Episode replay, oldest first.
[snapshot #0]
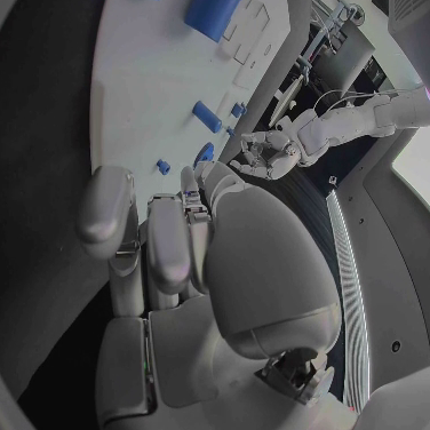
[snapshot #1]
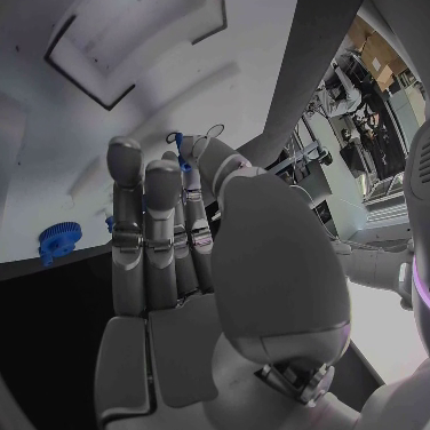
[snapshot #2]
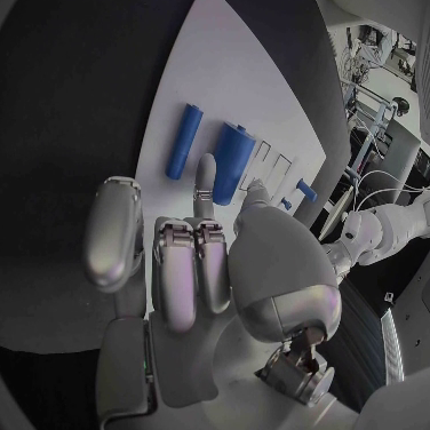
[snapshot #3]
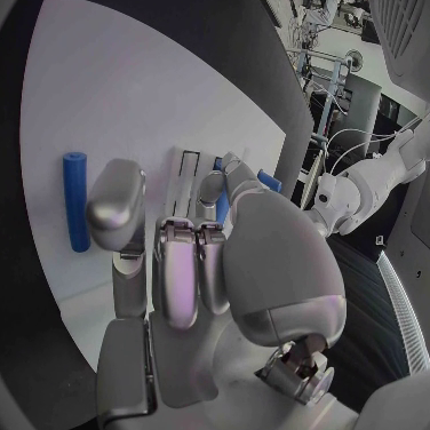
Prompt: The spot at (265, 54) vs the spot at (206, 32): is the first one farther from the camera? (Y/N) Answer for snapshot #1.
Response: Y.

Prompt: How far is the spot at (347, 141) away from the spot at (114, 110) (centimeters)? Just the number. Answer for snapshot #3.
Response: 155.5

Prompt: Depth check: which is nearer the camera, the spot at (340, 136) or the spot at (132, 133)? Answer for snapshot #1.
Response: spot at (132, 133)

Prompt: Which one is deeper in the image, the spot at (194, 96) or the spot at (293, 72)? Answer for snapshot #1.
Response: spot at (293, 72)

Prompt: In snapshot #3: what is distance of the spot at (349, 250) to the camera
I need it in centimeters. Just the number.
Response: 197.6

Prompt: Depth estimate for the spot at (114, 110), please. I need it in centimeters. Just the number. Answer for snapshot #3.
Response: 8.1

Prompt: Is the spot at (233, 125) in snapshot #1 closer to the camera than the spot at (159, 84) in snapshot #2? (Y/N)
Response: N.

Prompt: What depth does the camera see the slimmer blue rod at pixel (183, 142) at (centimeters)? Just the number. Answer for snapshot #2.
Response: 11.8

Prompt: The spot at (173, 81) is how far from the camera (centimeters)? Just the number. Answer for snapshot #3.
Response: 10.2

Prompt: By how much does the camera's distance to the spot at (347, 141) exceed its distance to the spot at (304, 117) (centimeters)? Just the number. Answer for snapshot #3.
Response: 56.7

